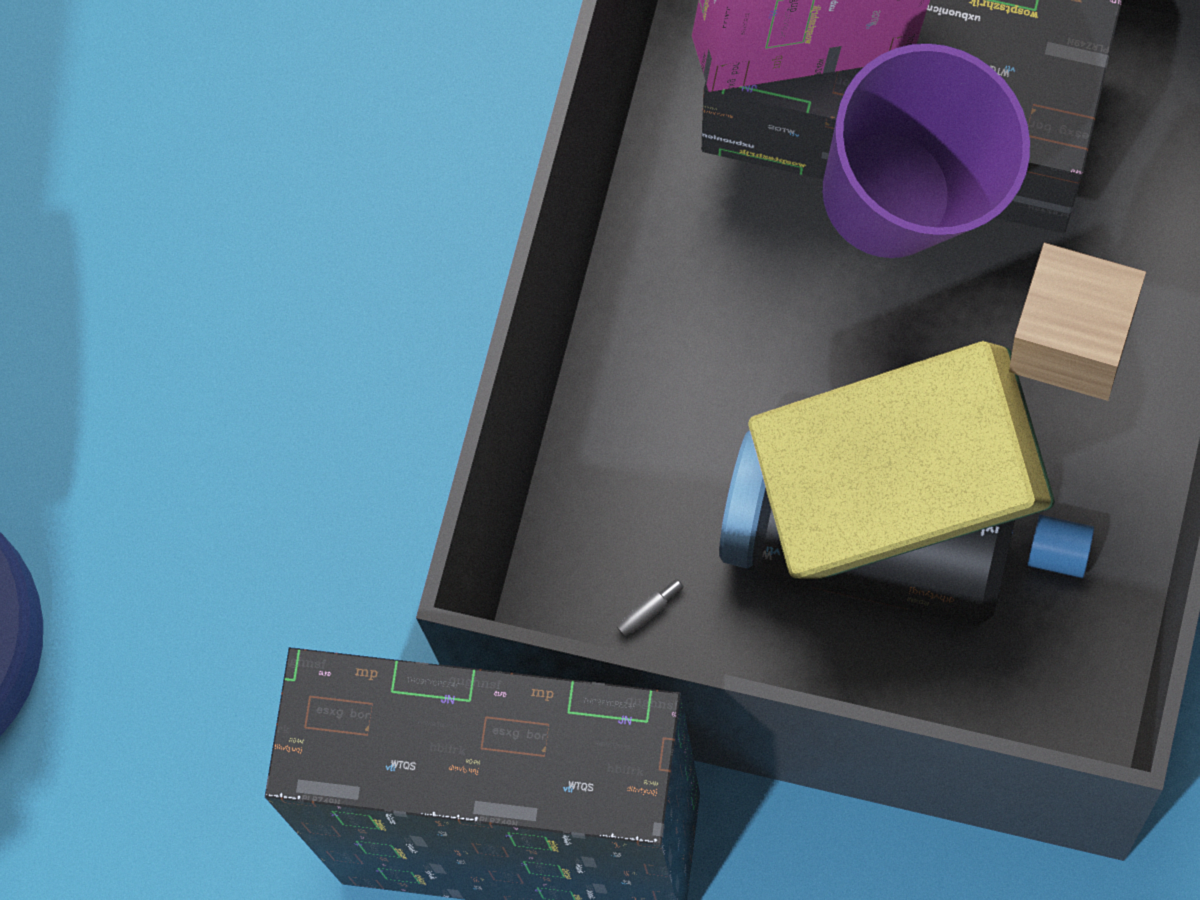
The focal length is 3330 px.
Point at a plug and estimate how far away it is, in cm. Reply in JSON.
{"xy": [648, 608], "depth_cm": 148.3}
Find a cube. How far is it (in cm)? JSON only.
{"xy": [1076, 321], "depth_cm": 134.9}
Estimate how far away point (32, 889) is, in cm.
147.7
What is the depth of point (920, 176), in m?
1.428
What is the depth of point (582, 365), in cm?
152.5
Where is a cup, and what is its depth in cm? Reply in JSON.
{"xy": [923, 150], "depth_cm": 143.1}
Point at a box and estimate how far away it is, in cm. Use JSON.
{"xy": [484, 780], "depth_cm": 125.8}
